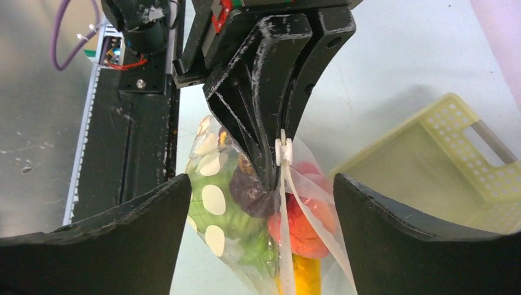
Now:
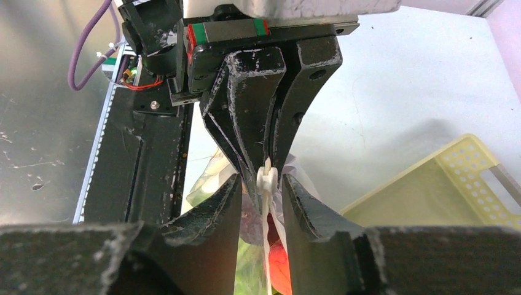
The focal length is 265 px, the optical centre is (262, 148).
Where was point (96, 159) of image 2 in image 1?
[86, 140]
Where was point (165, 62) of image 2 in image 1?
[148, 40]
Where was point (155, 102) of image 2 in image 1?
[141, 81]
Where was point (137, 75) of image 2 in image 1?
[121, 55]
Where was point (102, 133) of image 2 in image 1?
[90, 114]
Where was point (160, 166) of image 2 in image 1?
[150, 143]
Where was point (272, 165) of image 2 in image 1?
moved
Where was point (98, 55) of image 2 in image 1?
[79, 36]
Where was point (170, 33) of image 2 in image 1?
[152, 8]
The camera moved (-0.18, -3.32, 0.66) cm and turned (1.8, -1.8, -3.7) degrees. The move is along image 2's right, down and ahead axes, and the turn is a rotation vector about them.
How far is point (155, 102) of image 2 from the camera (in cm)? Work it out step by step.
In image 1: (141, 81)
Lens distortion: small
With the camera's turn undone = (141, 81) rotated by (-1.8, 1.8, 3.7) degrees = (156, 83)
Shift in y = 83 - 102 = -19 px
Pixels from centre = 83 - 148 = -65 px
Depth = (focal length * move down - pixels from centre * move ahead) / shift = (265 * (-3.32) - (-65) * 0.66) / (-19) = (-879.8 - (-42.9)) / (-19) = -836.9 / (-19) = 44.0 cm
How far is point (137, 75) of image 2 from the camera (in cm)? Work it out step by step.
In image 1: (121, 55)
Lens distortion: small
With the camera's turn undone = (121, 55) rotated by (-1.8, 1.8, 3.7) degrees = (139, 57)
Shift in y = 57 - 75 = -18 px
Pixels from centre = 57 - 148 = -91 px
Depth = (focal length * move down - pixels from centre * move ahead) / shift = (265 * (-3.32) - (-91) * 0.66) / (-18) = (-879.8 - (-60.06)) / (-18) = -819.74 / (-18) = 45.5 cm
